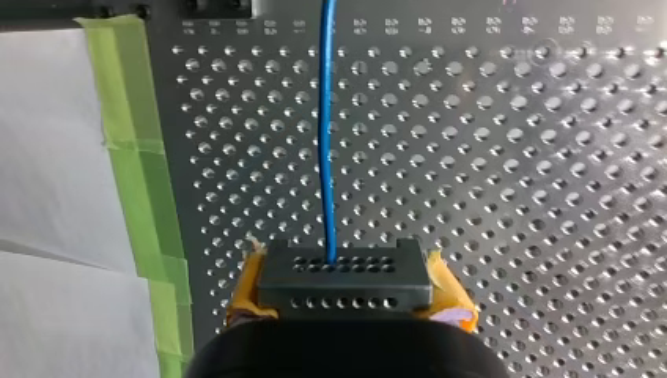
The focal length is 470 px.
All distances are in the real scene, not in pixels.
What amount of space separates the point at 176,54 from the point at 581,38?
0.261 m

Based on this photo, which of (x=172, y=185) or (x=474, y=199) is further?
(x=172, y=185)

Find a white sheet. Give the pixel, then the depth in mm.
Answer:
[47, 158], 404 mm

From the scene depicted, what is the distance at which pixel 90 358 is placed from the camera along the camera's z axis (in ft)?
1.654

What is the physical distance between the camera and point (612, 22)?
0.265 metres

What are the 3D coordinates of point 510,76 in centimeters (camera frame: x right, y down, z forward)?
(10.6, -7.6, 28.9)

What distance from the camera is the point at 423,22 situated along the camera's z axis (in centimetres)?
28.9

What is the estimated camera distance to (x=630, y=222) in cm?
30.5

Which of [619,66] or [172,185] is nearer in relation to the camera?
[619,66]

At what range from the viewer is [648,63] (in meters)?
0.269

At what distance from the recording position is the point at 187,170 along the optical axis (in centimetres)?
37.2

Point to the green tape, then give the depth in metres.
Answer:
[129,158], 0.381 metres

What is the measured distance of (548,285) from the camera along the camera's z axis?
1.097 ft

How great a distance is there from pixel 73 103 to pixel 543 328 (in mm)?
398

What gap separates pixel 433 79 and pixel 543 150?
8.3cm

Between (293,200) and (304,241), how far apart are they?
0.035 meters

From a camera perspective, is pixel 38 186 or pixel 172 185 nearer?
pixel 172 185

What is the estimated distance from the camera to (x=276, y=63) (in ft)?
1.057

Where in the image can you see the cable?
(323, 153)

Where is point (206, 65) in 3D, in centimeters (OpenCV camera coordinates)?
(-9.1, -9.6, 33.4)
